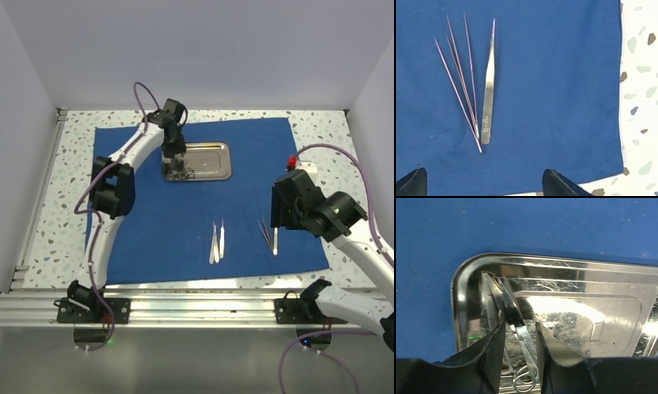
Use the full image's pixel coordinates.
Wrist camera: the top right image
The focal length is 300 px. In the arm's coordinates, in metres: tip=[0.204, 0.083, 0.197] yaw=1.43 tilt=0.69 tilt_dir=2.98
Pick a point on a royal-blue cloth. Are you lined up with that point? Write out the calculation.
Royal-blue cloth: pixel (428, 1)
Spot straight below the gripper: (484, 127)
Gap right in the image ≈ -0.055 m
Gap up in the image ≈ 0.130 m
Image right, in the arm's axes = (cos(yaw), sin(yaw)) = (cos(1.43), sin(1.43)) = (0.140, 0.990)
Image up, in the arm's axes = (-sin(yaw), cos(yaw)) = (-0.990, 0.140)
Move = gap right × image right + gap up × image up = -0.055 × (0.140, 0.990) + 0.130 × (-0.990, 0.140) = (-0.136, -0.036) m
New position = tip + move = (0.204, 0.083) + (-0.136, -0.036) = (0.068, 0.047) m
Length of the move = √((-0.136)² + (-0.036)²) = 0.141 m
Lined up (within 0.02 m)? 0.141 ≥ 0.02, so no
